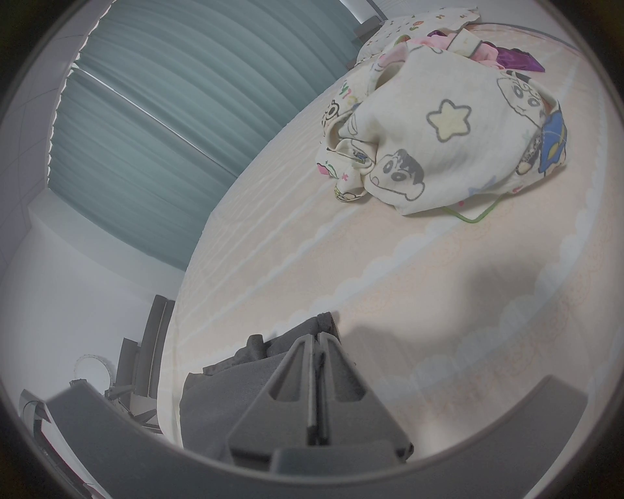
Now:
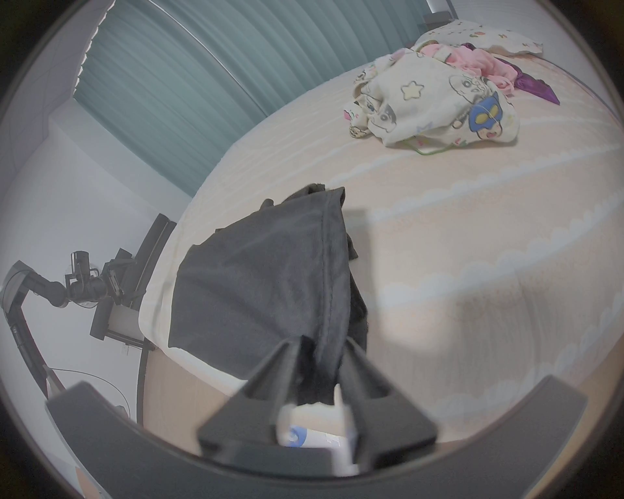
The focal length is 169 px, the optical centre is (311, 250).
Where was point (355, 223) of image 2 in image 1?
[402, 391]
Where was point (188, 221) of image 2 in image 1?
[180, 316]
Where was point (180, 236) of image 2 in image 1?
[176, 336]
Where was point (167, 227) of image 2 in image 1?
[167, 307]
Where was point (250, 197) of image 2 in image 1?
[234, 304]
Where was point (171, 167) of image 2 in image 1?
[157, 246]
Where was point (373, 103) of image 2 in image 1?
[363, 149]
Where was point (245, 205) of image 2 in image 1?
[231, 317]
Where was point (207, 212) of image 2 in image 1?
[196, 312]
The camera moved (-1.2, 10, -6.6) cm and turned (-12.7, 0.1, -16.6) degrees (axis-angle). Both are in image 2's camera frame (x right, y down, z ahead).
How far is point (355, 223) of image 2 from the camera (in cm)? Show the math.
In image 1: (402, 391)
Lens distortion: too large to triangulate
Depth: about 15.5 cm
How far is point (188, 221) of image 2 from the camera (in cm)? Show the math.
In image 1: (180, 316)
Lens distortion: too large to triangulate
Depth: about 59.6 cm
